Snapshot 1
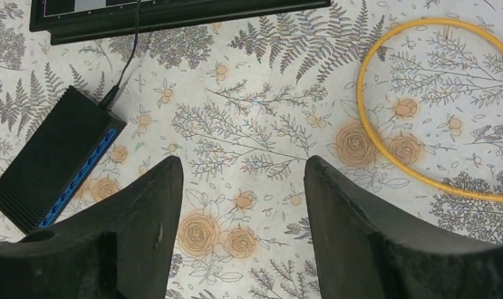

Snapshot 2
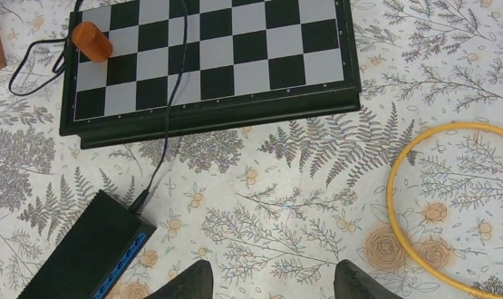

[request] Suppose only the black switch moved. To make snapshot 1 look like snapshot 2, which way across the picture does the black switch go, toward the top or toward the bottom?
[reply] Toward the bottom.
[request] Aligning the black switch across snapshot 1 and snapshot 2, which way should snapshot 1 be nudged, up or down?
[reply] Down.
